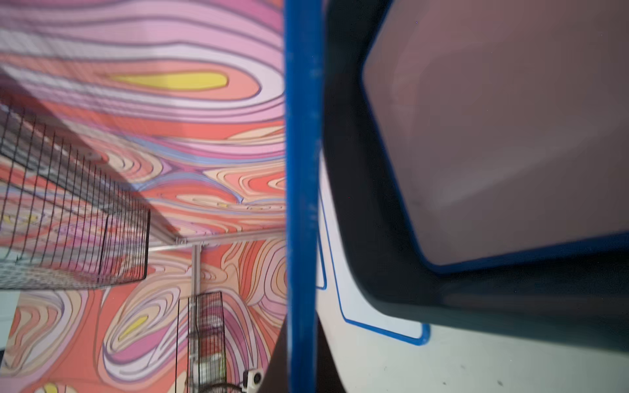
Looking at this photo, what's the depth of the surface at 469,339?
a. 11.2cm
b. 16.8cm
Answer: b
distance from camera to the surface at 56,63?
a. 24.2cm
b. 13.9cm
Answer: a
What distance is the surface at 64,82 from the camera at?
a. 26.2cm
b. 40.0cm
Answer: a
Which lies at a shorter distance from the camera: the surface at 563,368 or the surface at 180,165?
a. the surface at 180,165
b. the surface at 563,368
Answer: b
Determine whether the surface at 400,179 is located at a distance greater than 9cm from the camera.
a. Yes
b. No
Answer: a
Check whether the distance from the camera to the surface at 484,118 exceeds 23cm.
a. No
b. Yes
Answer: a
